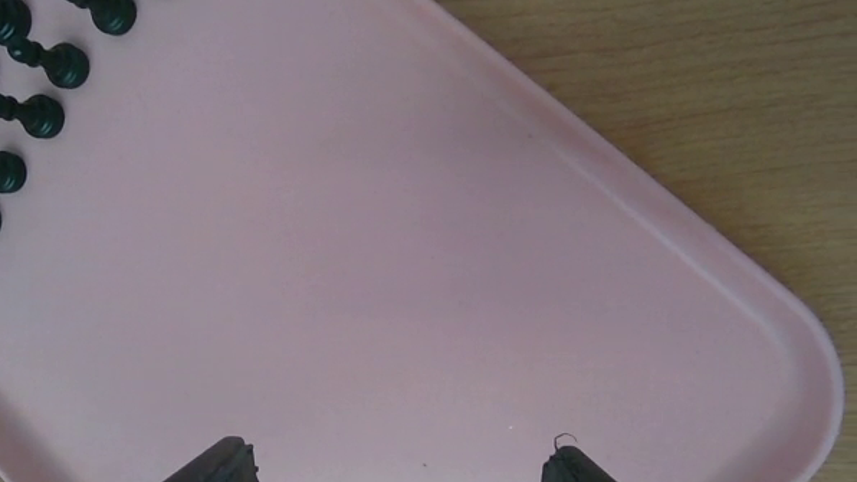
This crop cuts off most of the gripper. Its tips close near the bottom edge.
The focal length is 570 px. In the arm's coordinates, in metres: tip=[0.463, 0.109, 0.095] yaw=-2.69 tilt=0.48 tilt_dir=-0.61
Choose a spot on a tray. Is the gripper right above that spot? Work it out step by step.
Tray: at (308, 229)
Going straight down, the gripper lands at: (469, 378)
Gap right in the picture ≈ -0.052 m
Gap up in the picture ≈ 0.045 m
Picture right, in the arm's axes = (cos(yaw), sin(yaw)) = (cos(-2.69), sin(-2.69)) = (-0.900, -0.436)
Picture up, in the arm's axes = (-sin(yaw), cos(yaw)) = (0.436, -0.900)
Move = gap right × picture right + gap up × picture up = -0.052 × (-0.900, -0.436) + 0.045 × (0.436, -0.900) = (0.066, -0.018) m
Goal = tip + move = (0.463, 0.109) + (0.066, -0.018) = (0.529, 0.091) m
Distance to move = √(0.066² + (-0.018)²) = 0.068 m
Lined up (within 0.02 m)? 0.068 ≥ 0.02, so no
